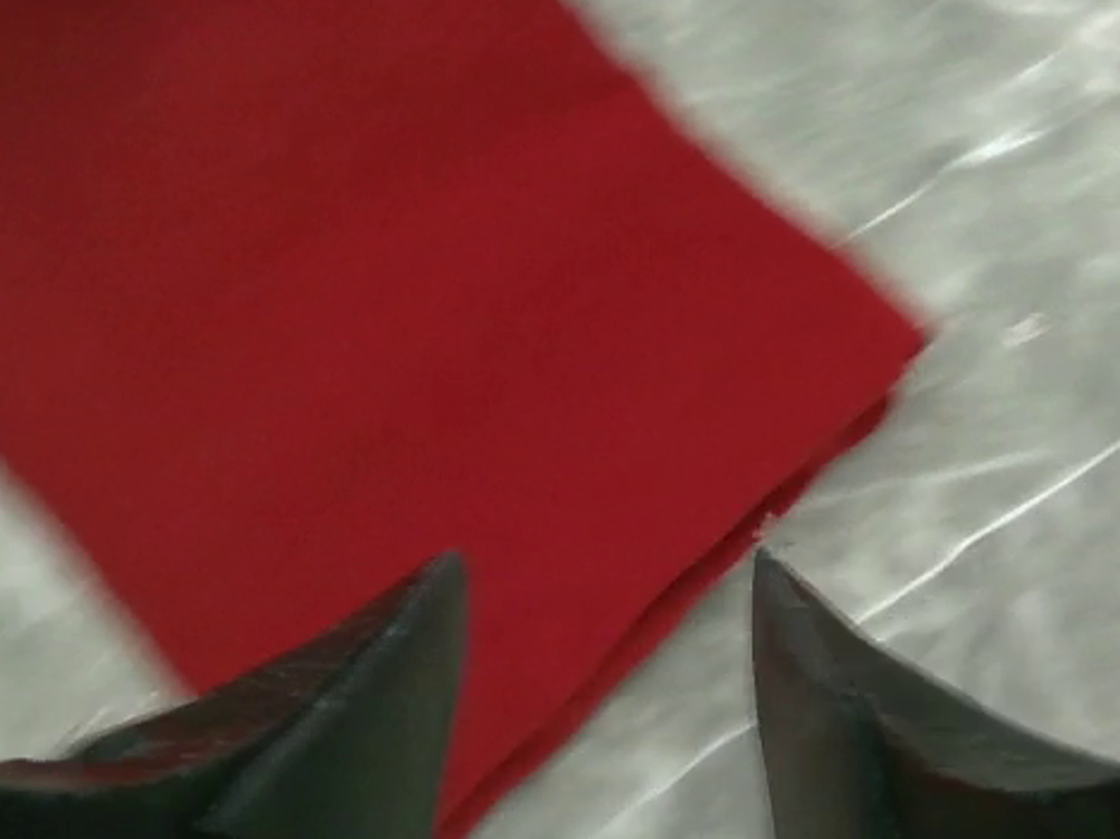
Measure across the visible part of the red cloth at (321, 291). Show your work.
Actual size: about 20.4 cm
Edges: (79, 539), (581, 28)
Size in the image = sqrt((581 - 79)^2 + (539 - 28)^2) = 716 px
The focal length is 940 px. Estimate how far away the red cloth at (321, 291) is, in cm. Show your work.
Depth = focal length * actual size / size in the image = 940 * 20.4 / 716 = 26.8 cm
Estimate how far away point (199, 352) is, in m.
0.255
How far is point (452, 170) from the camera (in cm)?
27.3
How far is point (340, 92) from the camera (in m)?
0.274
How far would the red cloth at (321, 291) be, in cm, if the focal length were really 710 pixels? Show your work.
Depth = focal length * actual size / size in the image = 710 * 20.4 / 716 = 20.2 cm
